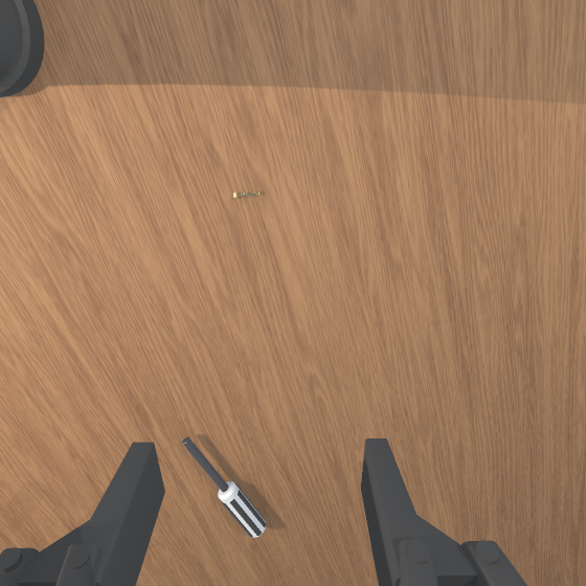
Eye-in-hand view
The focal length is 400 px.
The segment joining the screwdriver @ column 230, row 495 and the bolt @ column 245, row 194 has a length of 32.8 cm.
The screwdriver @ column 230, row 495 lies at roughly 43.8 cm from the camera.
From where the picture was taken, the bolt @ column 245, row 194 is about 31.9 cm away.
